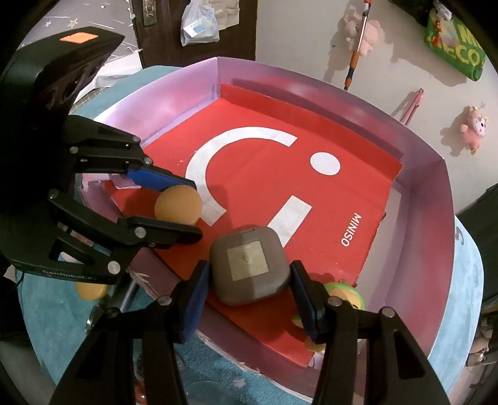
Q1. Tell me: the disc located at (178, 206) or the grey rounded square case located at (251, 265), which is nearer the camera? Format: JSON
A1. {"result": "grey rounded square case"}

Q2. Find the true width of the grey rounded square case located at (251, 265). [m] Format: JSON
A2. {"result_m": 0.047}

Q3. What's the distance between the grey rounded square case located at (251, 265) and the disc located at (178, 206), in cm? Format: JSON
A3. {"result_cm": 6.9}

